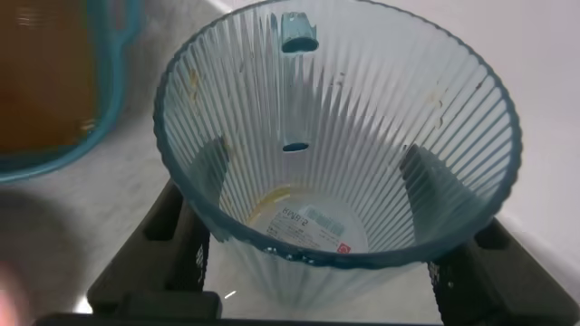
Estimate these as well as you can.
Quick one: point (64, 174) nearer the lens than point (57, 160)?
(A) Yes
(B) No
-> (B)
Quick one: point (98, 292) nearer the lens than point (41, 207)?
(A) No
(B) Yes
-> (B)
distance from camera to point (26, 190)?
(A) 9.1 inches
(B) 15.6 inches
-> (A)
what depth is point (153, 163) at
(A) 33.9 inches
(B) 10.5 inches
(C) 5.8 inches
(D) 18.9 inches
-> (B)
